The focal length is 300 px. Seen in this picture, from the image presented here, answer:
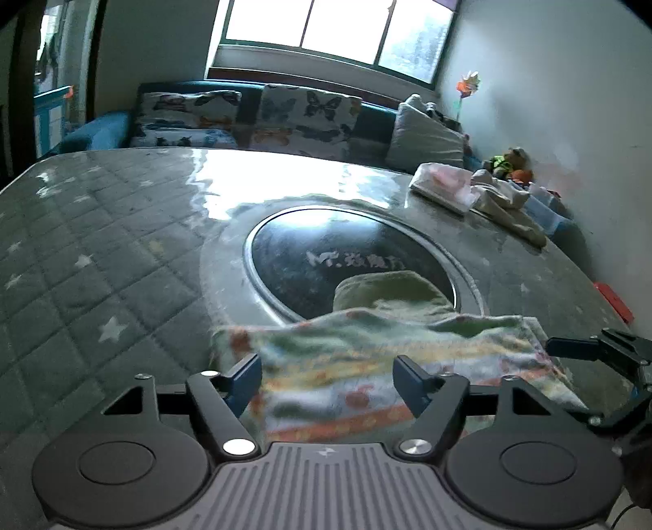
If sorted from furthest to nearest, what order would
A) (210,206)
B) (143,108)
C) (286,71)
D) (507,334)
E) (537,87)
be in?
(286,71), (537,87), (143,108), (210,206), (507,334)

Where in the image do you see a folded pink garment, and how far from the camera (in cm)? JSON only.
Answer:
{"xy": [443, 183], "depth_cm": 51.8}

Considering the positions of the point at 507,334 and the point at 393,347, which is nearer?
the point at 393,347

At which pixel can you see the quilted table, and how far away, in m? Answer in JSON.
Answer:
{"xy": [102, 244], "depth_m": 0.240}

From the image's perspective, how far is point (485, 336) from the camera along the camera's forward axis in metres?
0.246

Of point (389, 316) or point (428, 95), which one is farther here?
point (428, 95)

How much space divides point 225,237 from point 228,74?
200.5cm

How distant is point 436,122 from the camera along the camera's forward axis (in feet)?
5.911

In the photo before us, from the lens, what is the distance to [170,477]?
4.3 centimetres

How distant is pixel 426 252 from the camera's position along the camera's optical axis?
37.6 cm

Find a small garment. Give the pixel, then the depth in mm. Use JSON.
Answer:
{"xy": [366, 346], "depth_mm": 200}

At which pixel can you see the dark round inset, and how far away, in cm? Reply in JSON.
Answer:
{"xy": [326, 253], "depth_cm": 32.0}

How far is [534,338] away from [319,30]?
280.3 cm

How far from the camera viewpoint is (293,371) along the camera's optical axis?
17.7cm

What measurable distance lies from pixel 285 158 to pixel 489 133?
2.151 m

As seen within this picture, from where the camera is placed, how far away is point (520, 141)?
1.654 meters

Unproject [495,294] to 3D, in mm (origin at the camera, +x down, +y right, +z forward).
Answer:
(10, 208, 338)

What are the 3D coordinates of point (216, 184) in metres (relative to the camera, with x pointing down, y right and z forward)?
(-0.142, -0.155, 0.385)

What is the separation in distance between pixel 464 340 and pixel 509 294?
171 millimetres

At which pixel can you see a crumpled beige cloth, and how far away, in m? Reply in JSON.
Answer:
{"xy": [505, 204], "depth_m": 0.582}

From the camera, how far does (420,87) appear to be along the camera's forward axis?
7.664 feet

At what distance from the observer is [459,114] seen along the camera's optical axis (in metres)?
2.182
